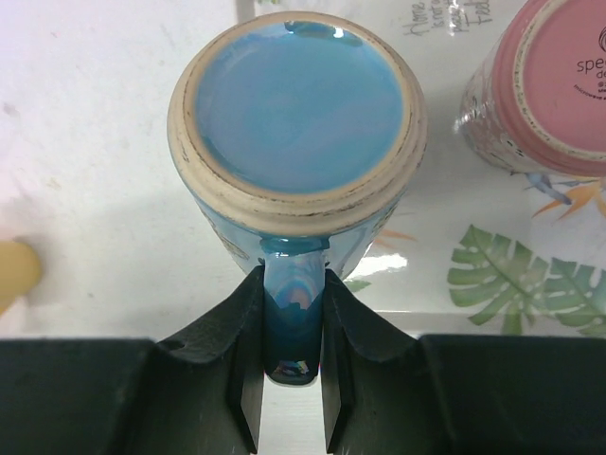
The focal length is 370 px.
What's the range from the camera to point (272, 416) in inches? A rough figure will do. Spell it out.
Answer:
fourteen inches
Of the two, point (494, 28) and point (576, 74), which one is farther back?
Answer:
point (494, 28)
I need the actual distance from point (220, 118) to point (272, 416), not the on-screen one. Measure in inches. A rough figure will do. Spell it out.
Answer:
thirteen inches
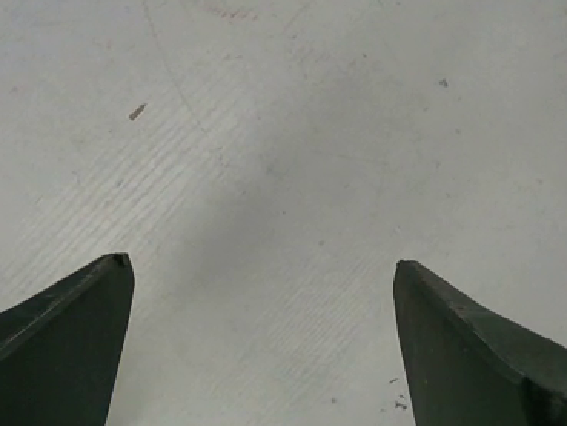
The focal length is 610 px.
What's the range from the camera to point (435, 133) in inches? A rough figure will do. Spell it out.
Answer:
fifteen inches
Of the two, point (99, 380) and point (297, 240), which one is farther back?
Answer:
point (297, 240)
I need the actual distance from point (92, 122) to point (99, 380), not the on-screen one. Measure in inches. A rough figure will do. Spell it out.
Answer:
ten inches
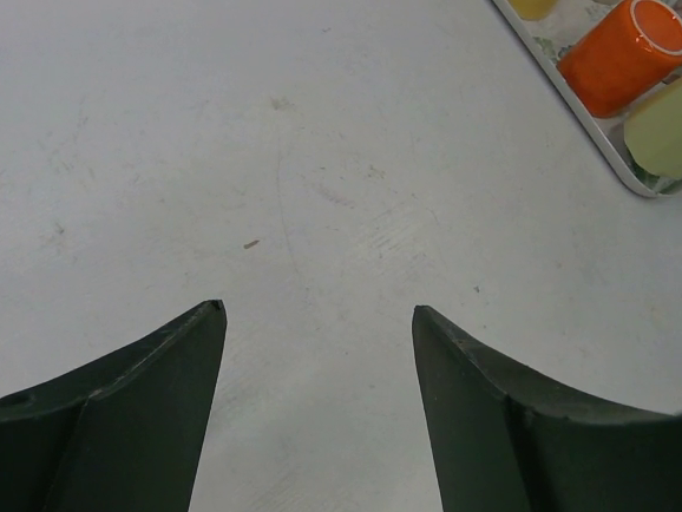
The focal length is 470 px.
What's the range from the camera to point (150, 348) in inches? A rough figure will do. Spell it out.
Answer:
four inches
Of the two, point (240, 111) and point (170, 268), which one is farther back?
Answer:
point (240, 111)
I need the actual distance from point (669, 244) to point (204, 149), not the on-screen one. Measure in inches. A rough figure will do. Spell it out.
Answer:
eighteen inches
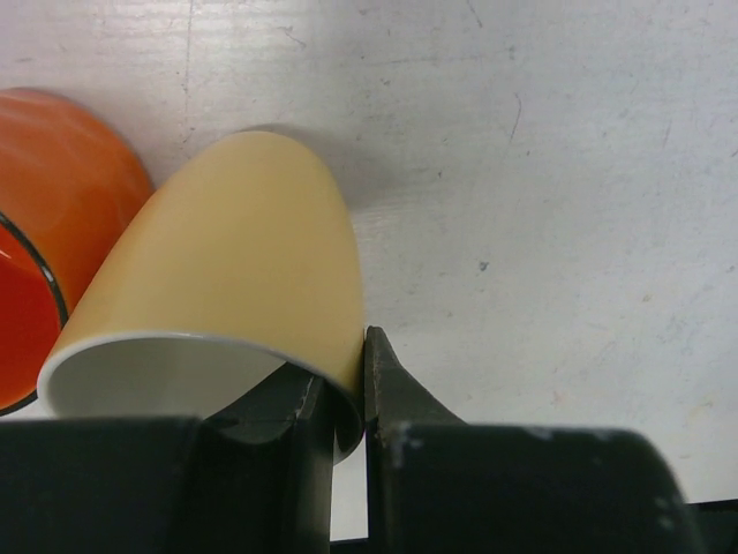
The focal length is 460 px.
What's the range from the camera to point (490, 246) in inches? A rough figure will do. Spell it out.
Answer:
eight inches
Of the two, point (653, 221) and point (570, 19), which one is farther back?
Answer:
point (653, 221)
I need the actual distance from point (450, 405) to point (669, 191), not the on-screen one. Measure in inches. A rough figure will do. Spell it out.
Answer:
six inches
